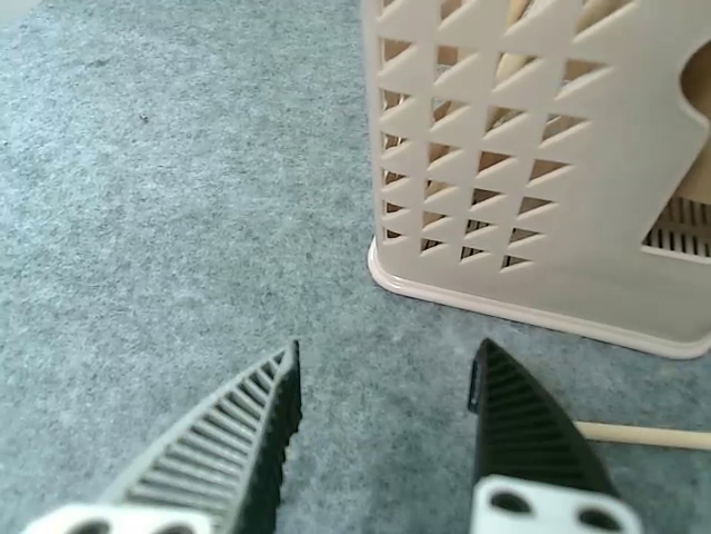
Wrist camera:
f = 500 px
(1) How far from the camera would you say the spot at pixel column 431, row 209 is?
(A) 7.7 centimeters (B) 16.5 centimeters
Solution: B
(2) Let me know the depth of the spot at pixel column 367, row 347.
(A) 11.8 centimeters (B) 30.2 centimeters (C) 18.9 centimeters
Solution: C
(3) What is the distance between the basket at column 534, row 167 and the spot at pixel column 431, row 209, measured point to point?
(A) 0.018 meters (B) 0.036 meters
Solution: B
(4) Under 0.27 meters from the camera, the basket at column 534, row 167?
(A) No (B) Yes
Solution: B
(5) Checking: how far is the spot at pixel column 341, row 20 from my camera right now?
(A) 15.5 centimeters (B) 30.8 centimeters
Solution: B
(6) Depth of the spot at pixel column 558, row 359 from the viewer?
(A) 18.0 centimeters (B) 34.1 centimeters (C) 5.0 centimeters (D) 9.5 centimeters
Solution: A
